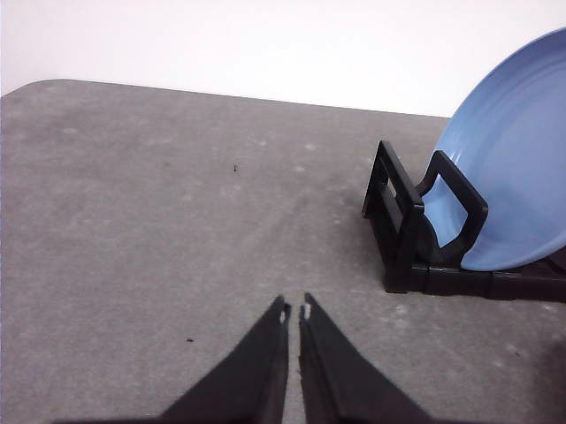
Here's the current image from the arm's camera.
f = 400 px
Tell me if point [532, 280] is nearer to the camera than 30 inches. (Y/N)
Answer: Y
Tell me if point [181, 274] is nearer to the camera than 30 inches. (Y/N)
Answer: Y
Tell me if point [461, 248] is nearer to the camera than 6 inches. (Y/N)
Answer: N
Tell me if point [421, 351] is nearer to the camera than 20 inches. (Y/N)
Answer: Y
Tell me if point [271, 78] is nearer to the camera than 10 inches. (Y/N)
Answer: N
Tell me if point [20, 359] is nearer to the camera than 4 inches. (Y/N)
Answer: N
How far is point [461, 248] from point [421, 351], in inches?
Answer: ~3.5 inches
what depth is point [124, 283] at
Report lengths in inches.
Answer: ~11.5 inches
